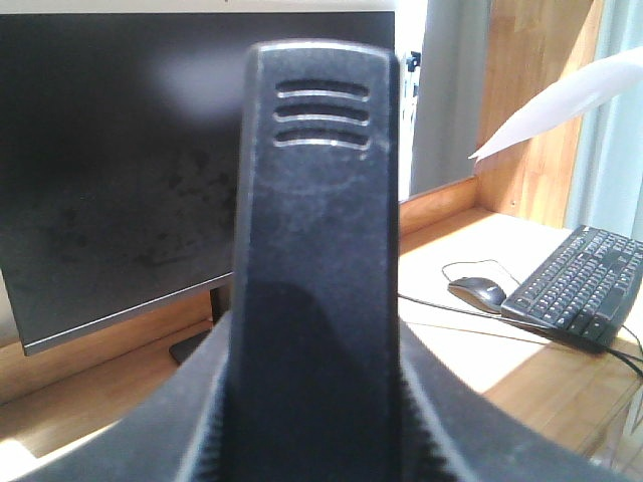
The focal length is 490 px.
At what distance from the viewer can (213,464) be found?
6.2 centimetres

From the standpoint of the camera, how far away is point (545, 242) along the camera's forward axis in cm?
106.7

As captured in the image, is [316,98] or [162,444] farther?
[316,98]

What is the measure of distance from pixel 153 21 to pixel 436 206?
84.8cm

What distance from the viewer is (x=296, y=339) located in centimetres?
8.2

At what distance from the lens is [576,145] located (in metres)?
1.047

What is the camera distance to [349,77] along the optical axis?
0.094 meters

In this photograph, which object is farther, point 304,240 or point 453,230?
point 453,230

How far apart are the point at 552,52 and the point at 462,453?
1.136m

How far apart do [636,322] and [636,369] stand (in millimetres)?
120

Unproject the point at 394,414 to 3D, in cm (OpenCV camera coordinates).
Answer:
(1.3, 2.9, 7.5)

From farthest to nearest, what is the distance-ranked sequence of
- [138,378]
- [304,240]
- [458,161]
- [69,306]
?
[458,161] → [138,378] → [69,306] → [304,240]

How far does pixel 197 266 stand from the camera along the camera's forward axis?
23.20 inches

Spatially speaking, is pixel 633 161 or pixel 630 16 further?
pixel 633 161

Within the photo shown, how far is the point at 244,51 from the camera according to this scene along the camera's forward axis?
0.565 m

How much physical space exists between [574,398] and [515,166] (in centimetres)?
68.2

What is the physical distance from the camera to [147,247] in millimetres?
544

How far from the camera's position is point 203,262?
59.3cm

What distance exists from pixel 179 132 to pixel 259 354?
487 mm

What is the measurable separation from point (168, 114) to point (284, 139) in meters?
0.466

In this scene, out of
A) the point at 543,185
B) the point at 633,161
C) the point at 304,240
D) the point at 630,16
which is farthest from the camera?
the point at 543,185

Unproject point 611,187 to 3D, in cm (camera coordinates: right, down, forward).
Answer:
(65.1, -7.5, 108.0)

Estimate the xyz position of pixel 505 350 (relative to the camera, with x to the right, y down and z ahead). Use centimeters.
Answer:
(28.2, 18.6, 72.0)
